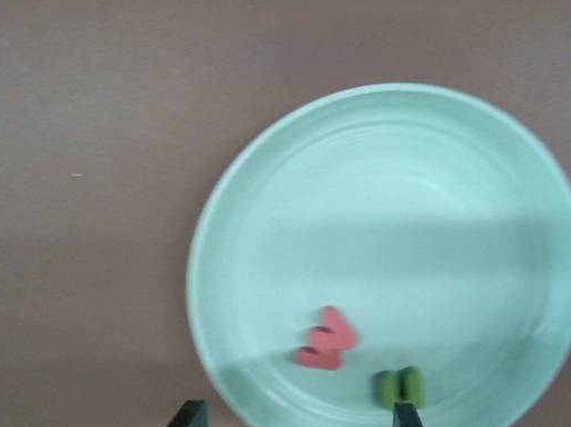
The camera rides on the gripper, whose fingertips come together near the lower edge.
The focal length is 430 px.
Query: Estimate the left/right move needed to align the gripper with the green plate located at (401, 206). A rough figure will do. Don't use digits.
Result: right by five centimetres
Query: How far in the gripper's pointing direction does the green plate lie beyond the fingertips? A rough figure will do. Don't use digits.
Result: seven centimetres
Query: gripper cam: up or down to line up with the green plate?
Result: up
